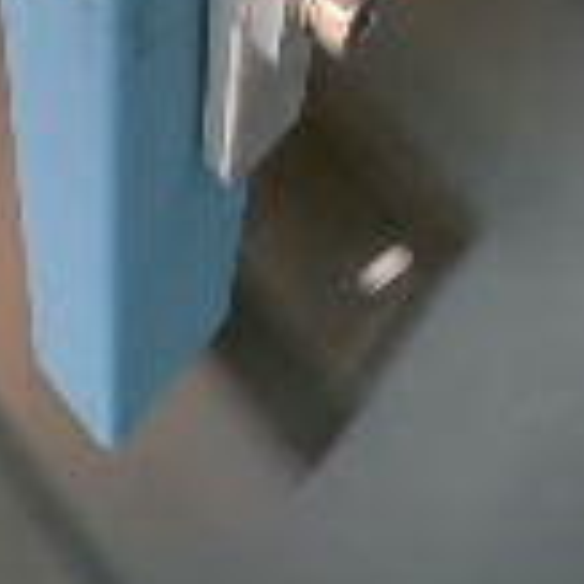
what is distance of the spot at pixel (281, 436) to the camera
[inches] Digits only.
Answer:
14.8
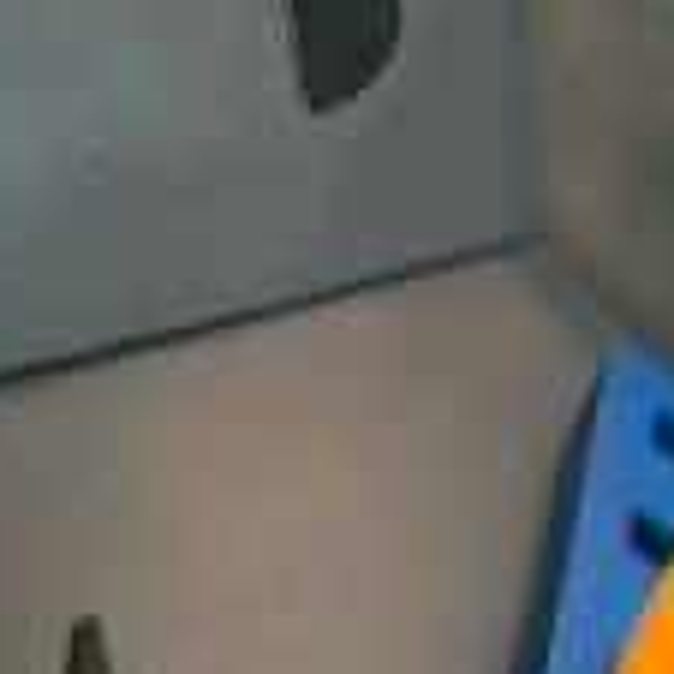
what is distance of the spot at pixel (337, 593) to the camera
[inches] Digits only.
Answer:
14.3
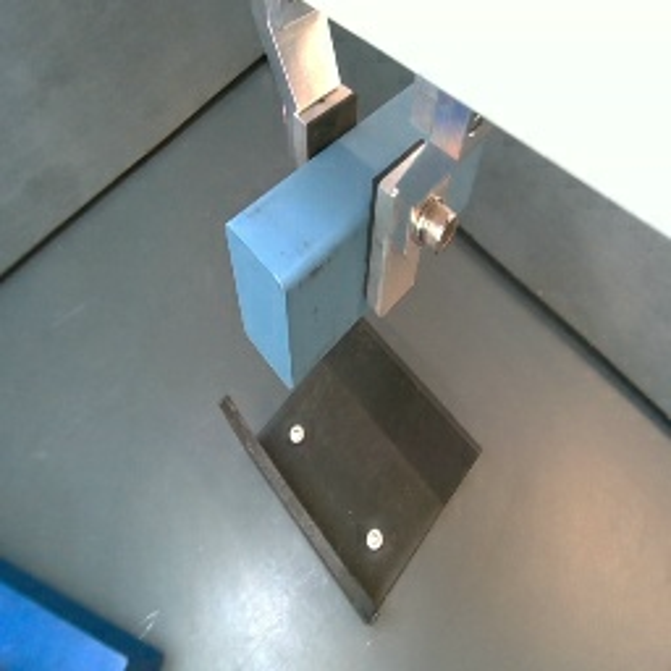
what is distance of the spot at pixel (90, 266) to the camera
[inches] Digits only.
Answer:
14.5
